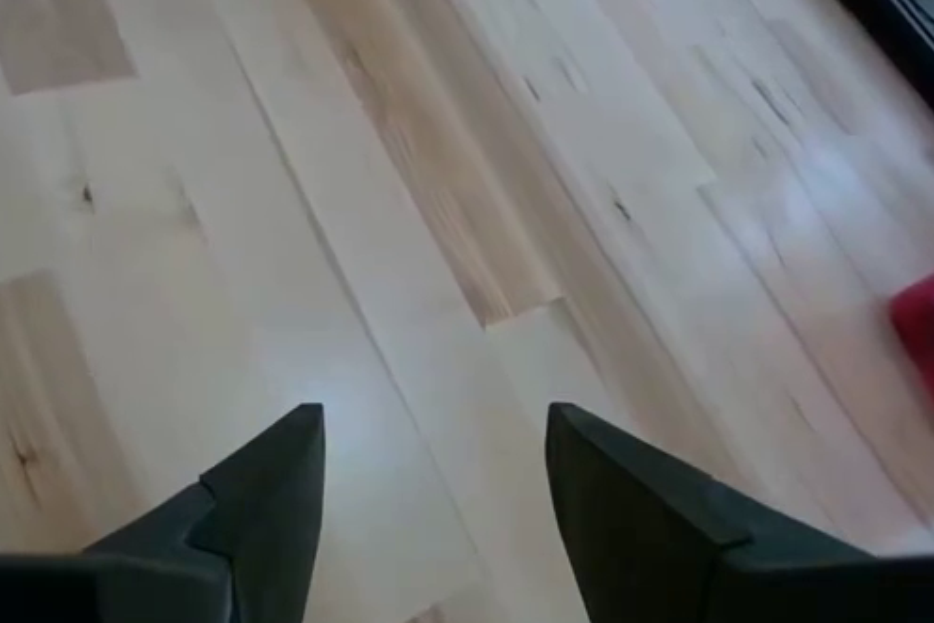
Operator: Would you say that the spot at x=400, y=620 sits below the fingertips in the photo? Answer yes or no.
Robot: yes
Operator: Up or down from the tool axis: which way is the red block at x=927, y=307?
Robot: down
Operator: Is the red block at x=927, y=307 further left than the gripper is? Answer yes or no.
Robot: no
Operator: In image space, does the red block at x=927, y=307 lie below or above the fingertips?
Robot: above
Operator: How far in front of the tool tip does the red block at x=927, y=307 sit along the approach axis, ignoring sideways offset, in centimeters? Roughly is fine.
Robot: 19 cm
